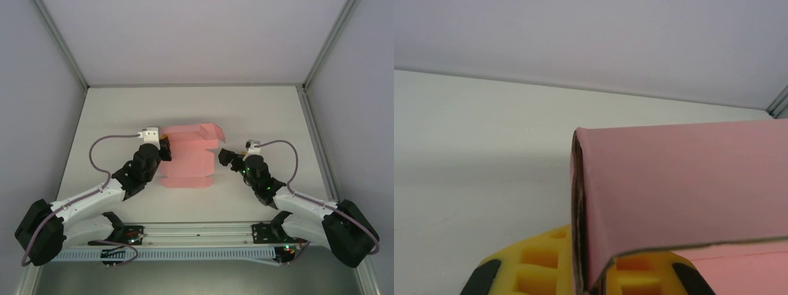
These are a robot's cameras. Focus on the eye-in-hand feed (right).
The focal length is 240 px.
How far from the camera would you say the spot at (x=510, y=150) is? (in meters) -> 0.370 meters.
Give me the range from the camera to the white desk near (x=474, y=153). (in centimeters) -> 35.0 centimeters.
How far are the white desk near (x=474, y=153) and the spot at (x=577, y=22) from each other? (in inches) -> 12.8 inches.
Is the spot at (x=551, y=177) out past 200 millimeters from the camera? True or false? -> True.
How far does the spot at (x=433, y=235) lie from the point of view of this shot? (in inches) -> 10.1 inches.
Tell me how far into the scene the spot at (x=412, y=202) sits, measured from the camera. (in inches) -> 10.9 inches.
